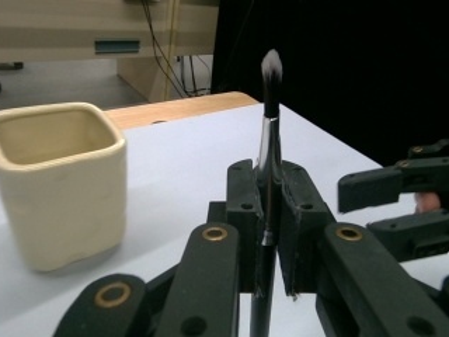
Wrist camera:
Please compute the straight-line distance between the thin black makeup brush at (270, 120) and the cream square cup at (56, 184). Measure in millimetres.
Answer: 161 millimetres
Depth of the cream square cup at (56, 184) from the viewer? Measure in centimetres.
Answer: 19.2 centimetres
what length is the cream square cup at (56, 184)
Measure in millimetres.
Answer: 124 millimetres
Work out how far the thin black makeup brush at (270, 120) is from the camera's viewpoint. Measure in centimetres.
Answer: 9.2 centimetres
